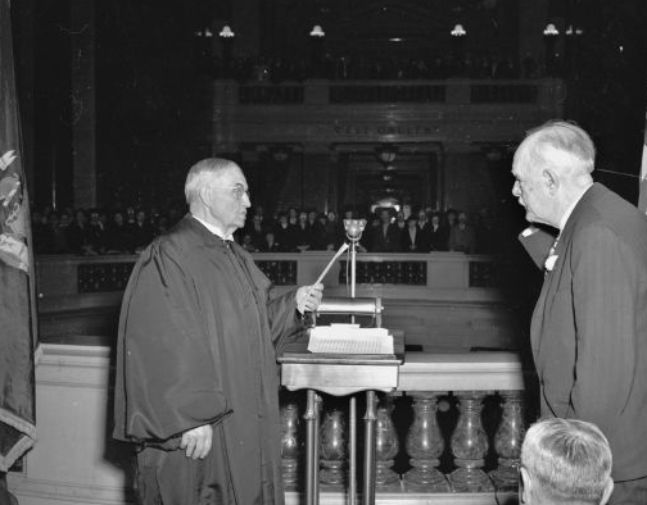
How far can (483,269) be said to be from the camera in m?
17.0

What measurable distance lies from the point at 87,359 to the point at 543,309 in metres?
2.84

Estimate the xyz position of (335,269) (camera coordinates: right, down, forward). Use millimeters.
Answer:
(267, 378, 17057)

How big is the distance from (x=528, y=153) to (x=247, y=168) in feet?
72.5

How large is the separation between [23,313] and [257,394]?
1403 mm

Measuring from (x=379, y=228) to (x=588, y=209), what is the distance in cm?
1624

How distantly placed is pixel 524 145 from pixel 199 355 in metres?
1.51

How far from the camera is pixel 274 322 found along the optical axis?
3.60 m

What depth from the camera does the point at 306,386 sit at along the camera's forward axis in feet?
10.7

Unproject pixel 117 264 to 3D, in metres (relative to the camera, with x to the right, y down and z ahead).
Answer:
(-4.04, 0.24, 15.47)

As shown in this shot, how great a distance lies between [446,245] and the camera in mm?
18397

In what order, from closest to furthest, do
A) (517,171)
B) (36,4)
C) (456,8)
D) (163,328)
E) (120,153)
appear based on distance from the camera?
(517,171)
(163,328)
(36,4)
(120,153)
(456,8)

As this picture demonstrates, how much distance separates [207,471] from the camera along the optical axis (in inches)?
129

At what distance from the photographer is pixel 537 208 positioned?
2723mm

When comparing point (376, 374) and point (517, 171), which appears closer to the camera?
point (517, 171)

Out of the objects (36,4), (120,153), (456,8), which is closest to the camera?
(36,4)

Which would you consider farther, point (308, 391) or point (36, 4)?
point (36, 4)

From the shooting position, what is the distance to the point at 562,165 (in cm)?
263

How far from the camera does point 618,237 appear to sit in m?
2.43

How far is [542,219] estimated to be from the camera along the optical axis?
278 cm

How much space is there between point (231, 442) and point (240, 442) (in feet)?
0.13

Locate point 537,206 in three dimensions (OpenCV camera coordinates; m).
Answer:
(0.75, -0.16, 2.72)
